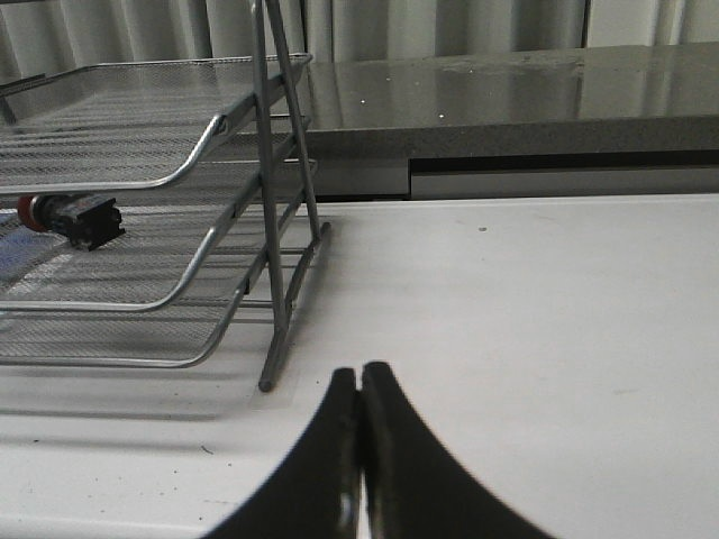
The surface at <452, 426> is how far from the surface at <615, 485>? Use a full sentence. -> Measured point to point, the surface at <615, 485> and the surface at <452, 426> are 9.6 cm apart.
Need the closer of the surface at <18, 270> and the surface at <452, 426> to the camera. Use a full sentence. -> Of the surface at <18, 270> and the surface at <452, 426>, nearest the camera position is the surface at <452, 426>.
Say how far the surface at <58, 340> is from the surface at <108, 442>. Use a full sentence. -> The real-world distance between the surface at <58, 340> and the surface at <108, 442> is approximately 14.3 cm.
What depth does the camera see the surface at <108, 442> at? Tell me briefly. -> The surface at <108, 442> is at a depth of 36.3 cm.
